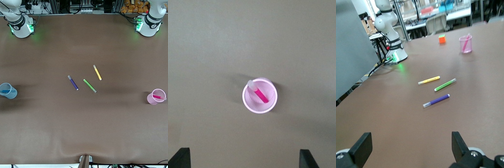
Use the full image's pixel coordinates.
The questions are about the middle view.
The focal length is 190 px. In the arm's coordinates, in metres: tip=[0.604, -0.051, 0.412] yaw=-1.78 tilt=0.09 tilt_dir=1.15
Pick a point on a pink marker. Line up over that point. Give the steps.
Pink marker: pixel (259, 93)
Where the gripper would land: (265, 102)
Offset right in the picture ≈ -0.012 m
Offset up in the picture ≈ 0.031 m
Picture right, in the arm's axes = (cos(yaw), sin(yaw)) = (cos(-1.78), sin(-1.78)) = (-0.208, -0.978)
Picture up, in the arm's axes = (-sin(yaw), cos(yaw)) = (0.978, -0.208)
Move = offset right * picture right + offset up * picture up = -0.012 * (-0.208, -0.978) + 0.031 * (0.978, -0.208) = (0.033, 0.005) m
New position = tip + move = (0.604, -0.051) + (0.033, 0.005) = (0.637, -0.046) m
Distance to move = sqrt(0.033^2 + 0.005^2) = 0.033 m
Already lined up (within 0.02 m)? 0.033 >= 0.02, so no
